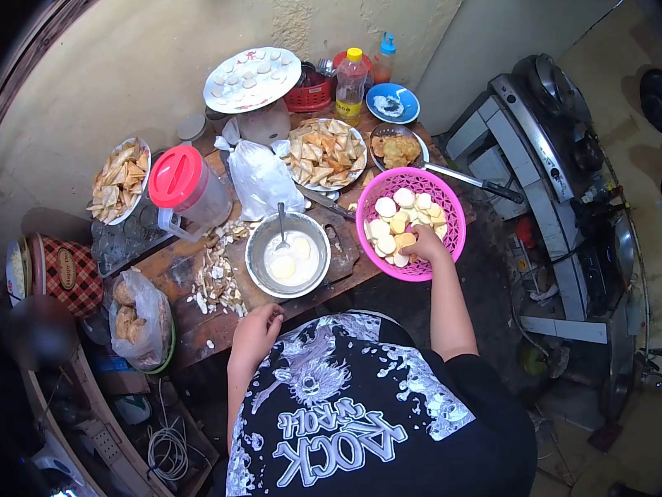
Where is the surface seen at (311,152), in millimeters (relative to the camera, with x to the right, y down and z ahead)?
(-48, -228, 577)

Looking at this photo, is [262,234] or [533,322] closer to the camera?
[262,234]

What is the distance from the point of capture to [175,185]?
1.341 feet

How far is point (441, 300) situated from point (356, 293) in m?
0.947

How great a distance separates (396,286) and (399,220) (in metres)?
0.834

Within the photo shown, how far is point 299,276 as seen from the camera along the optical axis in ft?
1.901

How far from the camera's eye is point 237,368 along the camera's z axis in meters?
0.367

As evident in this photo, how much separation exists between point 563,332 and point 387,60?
1744mm

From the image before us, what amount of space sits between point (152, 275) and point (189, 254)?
15.6cm

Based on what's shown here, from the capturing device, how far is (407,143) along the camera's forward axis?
582 mm

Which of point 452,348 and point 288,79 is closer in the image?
point 452,348

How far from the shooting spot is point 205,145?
0.612 m

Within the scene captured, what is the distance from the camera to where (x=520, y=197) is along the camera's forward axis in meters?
0.500

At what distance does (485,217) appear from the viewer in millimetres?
1441

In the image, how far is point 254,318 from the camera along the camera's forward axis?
43.3cm

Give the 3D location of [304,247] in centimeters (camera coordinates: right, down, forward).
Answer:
(-6.1, -0.2, 59.2)

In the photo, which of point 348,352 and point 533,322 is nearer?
point 348,352

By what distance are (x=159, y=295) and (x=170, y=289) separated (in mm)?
134

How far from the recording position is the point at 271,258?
1.905 ft

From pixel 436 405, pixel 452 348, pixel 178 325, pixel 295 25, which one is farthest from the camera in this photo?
pixel 178 325

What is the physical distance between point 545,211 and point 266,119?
1.287 metres

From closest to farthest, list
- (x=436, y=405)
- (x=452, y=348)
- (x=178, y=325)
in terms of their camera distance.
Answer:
(x=436, y=405) < (x=452, y=348) < (x=178, y=325)

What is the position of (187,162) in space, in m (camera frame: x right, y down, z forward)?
(-0.280, -0.165, 0.417)
